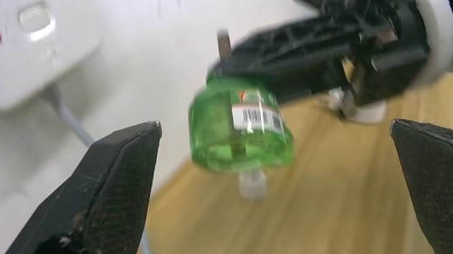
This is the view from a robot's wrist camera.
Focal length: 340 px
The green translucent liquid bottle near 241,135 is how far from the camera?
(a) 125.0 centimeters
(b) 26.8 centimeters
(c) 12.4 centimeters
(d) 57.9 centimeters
(c) 12.4 centimeters
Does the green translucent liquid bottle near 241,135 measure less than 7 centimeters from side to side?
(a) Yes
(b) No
(a) Yes
